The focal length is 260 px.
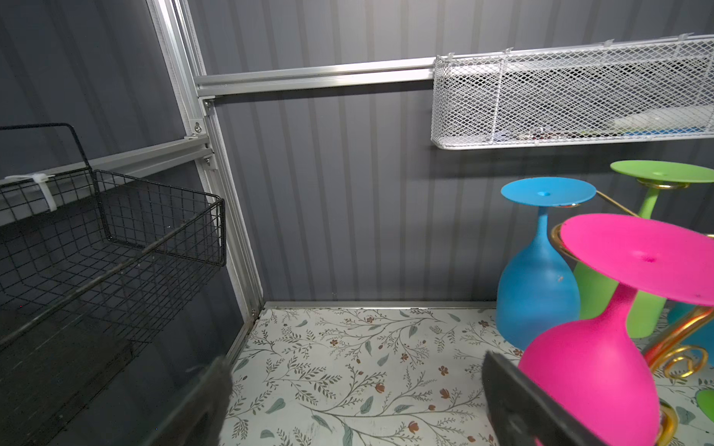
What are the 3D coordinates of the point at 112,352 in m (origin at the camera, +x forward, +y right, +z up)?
(0.193, -0.184, -0.091)

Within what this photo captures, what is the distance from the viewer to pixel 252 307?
654mm

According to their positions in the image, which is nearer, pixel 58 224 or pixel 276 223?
pixel 58 224

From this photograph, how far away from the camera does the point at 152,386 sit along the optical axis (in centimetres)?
38.9

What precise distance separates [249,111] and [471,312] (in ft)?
1.981

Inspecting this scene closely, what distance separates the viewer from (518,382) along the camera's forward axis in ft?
0.252

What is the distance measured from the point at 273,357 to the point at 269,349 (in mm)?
22

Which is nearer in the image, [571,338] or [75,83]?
[571,338]

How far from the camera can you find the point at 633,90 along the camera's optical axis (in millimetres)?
356

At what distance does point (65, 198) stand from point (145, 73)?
228 millimetres

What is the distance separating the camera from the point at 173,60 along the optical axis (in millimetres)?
431

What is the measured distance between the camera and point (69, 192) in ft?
0.882

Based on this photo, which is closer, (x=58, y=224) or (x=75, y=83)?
(x=58, y=224)

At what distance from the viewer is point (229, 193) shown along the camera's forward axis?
1.804 ft

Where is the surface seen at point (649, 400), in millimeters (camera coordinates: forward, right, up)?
(155, 177, -100)

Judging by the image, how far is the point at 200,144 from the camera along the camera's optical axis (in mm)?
474

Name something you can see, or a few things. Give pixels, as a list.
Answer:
- pink glass [593,374]

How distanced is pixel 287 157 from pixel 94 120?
10.82 inches
